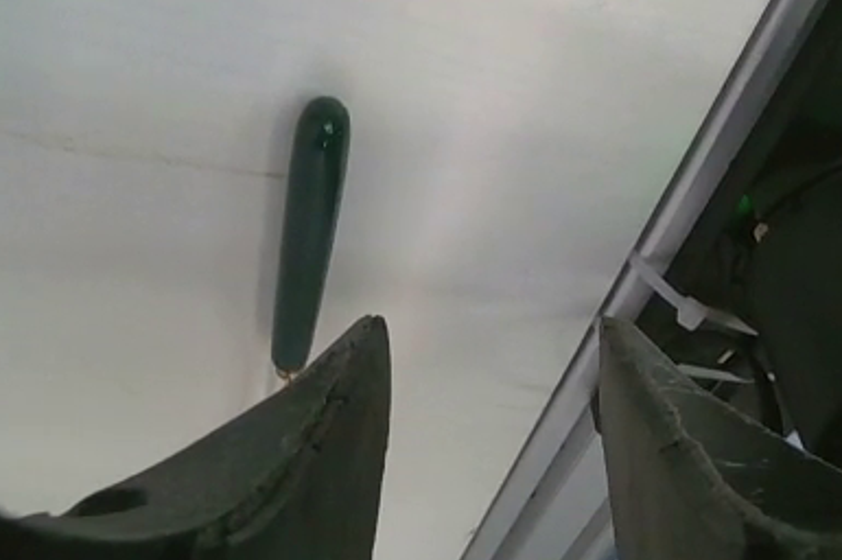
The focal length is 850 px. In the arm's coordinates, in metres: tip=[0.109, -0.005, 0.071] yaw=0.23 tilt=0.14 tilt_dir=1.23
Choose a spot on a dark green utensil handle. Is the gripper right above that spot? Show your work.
Dark green utensil handle: at (320, 132)
Where the gripper would land: (472, 123)
Error right in the picture ~ -0.032 m
Error up in the picture ~ 0.007 m
Picture right, in the arm's axes = (cos(yaw), sin(yaw)) = (cos(0.23), sin(0.23)) = (0.974, 0.228)
Picture up, in the arm's axes = (-sin(yaw), cos(yaw)) = (-0.228, 0.974)
Move = error right * picture right + error up * picture up = -0.032 * (0.974, 0.228) + 0.007 * (-0.228, 0.974) = (-0.033, 0.000) m
Target = tip + move = (0.109, -0.005) + (-0.033, 0.000) = (0.076, -0.005) m
Length of the move = sqrt((-0.033)**2 + 0.000**2) = 0.033 m
Lined up (within 0.02 m)? 0.033 >= 0.02, so no
